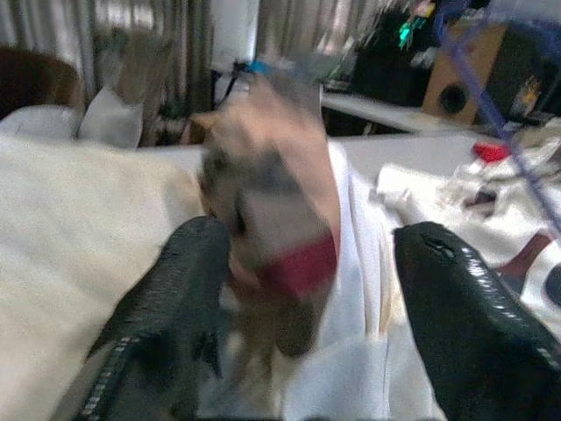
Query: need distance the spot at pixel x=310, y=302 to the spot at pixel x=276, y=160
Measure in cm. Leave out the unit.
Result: 5.0
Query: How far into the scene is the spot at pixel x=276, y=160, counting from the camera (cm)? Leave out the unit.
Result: 12.8
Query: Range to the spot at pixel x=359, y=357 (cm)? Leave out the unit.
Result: 13.1
